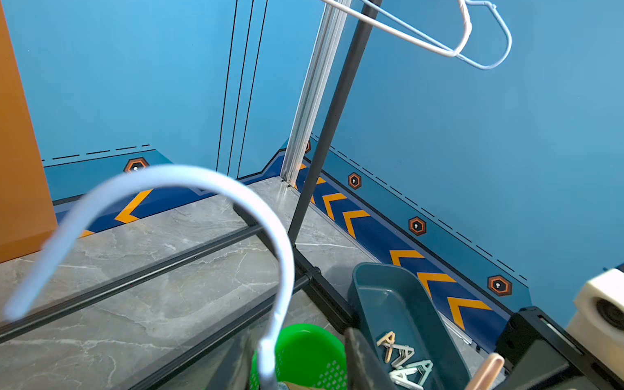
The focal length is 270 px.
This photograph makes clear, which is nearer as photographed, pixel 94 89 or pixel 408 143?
pixel 94 89

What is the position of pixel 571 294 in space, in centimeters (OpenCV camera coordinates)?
(48.6, 17.4, 54.0)

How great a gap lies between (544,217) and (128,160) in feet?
2.61

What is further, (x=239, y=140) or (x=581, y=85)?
(x=239, y=140)

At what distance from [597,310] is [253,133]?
0.68 meters

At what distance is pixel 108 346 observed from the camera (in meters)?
0.39

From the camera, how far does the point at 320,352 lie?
40.3 cm

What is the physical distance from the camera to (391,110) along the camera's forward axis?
2.194 ft

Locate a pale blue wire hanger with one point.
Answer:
(213,178)

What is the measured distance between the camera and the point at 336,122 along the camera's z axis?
450mm

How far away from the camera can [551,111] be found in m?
0.49

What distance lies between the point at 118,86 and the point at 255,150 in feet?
1.22

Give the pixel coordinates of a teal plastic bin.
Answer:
[392, 301]

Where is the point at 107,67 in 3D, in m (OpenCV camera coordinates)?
(-0.318, -0.185, 0.409)

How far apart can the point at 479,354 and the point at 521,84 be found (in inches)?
20.16

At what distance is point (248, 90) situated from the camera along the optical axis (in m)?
0.64

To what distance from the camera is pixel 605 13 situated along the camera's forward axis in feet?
1.40

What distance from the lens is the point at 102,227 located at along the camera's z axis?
0.53 metres

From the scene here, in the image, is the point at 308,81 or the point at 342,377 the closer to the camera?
the point at 342,377
